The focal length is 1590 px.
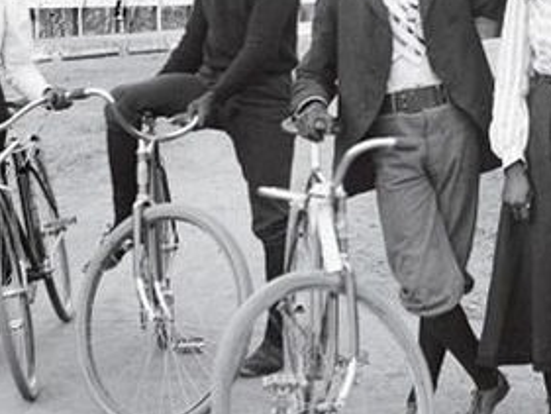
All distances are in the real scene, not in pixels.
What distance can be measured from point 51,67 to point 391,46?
15710 mm

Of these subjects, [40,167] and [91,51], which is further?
[91,51]

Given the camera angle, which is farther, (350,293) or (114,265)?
(114,265)

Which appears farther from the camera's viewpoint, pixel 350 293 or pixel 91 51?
pixel 91 51

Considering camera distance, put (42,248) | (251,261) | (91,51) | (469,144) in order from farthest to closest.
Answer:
(91,51)
(251,261)
(42,248)
(469,144)

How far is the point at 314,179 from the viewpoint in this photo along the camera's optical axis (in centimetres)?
456

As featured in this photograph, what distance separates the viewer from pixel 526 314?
5.22 metres

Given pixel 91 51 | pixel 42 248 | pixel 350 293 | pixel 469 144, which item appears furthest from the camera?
pixel 91 51

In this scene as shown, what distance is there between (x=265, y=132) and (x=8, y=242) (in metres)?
1.01

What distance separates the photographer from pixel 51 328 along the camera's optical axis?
6990 mm

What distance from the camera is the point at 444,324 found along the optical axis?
5.29 meters

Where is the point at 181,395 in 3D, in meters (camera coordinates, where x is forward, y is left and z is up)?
(5.53, 0.32, -0.65)

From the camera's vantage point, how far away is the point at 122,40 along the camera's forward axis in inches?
959

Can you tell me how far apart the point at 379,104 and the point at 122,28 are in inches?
889

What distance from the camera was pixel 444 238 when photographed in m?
5.24

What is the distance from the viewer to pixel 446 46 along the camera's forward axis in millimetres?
5156

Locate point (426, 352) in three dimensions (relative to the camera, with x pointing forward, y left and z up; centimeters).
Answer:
(544, -52, -50)

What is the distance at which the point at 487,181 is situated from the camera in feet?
45.0

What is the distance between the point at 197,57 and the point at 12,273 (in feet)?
3.48

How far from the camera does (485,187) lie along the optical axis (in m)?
13.2

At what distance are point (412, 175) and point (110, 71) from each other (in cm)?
1502

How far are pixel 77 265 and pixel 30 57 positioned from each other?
2.15 metres

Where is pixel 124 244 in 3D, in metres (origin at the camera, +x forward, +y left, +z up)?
(5.38, 0.50, -0.12)
